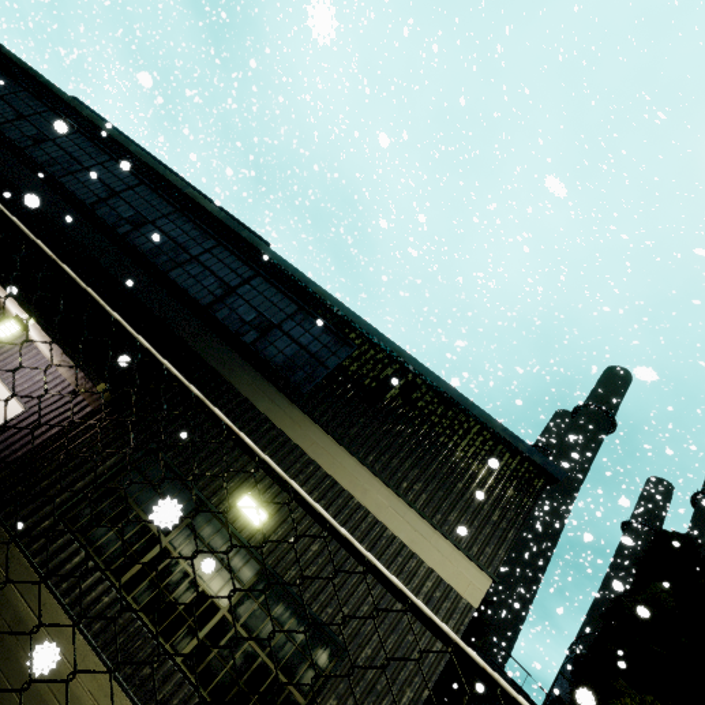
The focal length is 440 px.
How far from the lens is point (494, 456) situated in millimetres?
7405

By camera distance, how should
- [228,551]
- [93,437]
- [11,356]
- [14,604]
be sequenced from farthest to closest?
[11,356] > [93,437] > [14,604] > [228,551]

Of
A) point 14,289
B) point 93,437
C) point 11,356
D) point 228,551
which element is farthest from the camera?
point 11,356

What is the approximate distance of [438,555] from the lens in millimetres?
6296

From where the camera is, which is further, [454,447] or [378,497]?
[454,447]

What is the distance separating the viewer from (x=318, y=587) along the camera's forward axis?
578cm

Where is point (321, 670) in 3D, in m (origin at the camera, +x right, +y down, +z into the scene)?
(-0.39, 3.95, 5.38)

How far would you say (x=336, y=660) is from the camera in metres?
5.46

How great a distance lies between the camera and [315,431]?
708 cm

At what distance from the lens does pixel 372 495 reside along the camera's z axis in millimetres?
6633

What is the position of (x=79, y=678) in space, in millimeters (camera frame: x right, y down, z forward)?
(-3077, 3677, 4803)

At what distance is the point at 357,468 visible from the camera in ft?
22.5

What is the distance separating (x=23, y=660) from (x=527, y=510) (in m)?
6.88

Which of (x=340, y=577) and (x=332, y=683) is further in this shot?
(x=340, y=577)

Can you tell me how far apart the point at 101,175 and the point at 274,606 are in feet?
32.4

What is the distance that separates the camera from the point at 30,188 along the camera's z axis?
9.17m

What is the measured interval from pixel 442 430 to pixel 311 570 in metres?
3.12

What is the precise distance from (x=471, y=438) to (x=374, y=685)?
384 centimetres

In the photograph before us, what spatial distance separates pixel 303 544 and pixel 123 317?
16.5 feet

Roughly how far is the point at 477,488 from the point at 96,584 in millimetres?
5509

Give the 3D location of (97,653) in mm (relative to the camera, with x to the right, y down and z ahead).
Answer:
(-2939, 3474, 4914)

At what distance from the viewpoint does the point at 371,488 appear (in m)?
6.69

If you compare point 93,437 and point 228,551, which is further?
point 93,437
